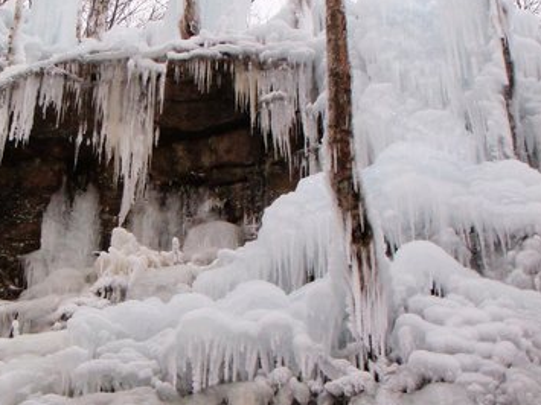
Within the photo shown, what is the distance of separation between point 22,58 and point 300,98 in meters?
5.43

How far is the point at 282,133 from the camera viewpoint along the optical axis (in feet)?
26.2

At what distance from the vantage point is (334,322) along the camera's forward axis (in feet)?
16.3

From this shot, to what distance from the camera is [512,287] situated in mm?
5262

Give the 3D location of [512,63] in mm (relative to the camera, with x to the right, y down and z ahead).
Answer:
(1901, -1092, 7867)

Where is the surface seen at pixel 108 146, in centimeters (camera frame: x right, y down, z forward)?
(-140, -49, 814)

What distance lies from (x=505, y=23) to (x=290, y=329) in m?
4.13

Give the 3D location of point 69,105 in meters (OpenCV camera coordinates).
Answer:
(-1.76, -0.85, 8.22)

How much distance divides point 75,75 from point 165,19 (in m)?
2.86

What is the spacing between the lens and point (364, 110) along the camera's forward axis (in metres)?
7.57

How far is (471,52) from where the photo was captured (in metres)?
8.04

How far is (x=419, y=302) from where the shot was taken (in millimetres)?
5045

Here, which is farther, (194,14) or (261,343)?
(194,14)

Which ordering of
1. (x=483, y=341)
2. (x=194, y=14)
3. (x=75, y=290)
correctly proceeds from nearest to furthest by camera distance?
(x=483, y=341) → (x=75, y=290) → (x=194, y=14)

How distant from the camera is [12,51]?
11974mm

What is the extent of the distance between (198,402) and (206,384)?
13 centimetres

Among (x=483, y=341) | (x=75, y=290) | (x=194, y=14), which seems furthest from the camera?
(x=194, y=14)

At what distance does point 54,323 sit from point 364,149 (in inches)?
106

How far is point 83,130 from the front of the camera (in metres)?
8.32

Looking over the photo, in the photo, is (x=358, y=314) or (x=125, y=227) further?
(x=125, y=227)

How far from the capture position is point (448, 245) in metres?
5.69

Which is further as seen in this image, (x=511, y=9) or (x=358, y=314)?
(x=511, y=9)

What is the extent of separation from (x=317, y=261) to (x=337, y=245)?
0.85 metres
